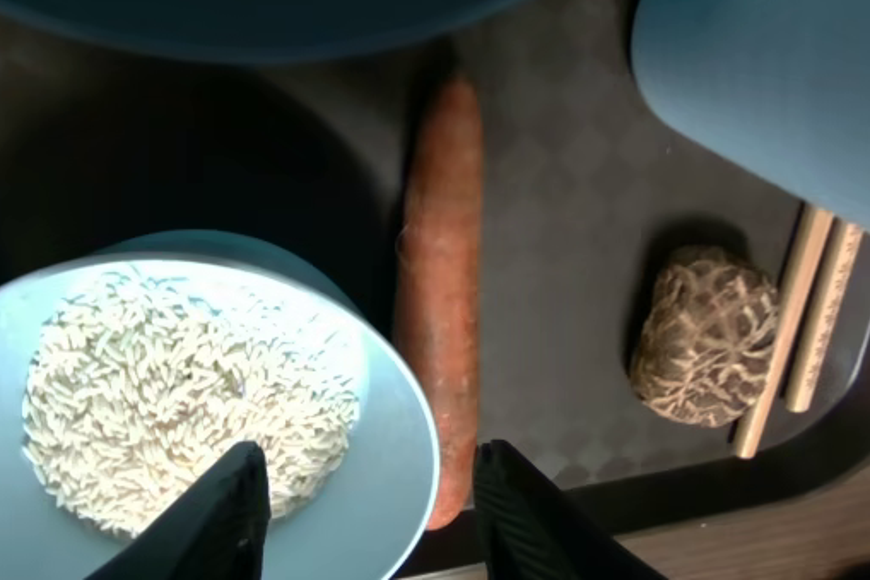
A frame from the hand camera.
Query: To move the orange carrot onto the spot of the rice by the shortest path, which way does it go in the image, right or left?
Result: left
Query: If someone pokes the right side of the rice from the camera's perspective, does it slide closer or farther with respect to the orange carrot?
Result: farther
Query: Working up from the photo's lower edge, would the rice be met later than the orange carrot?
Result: no
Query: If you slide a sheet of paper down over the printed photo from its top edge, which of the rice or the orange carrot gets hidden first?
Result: the orange carrot
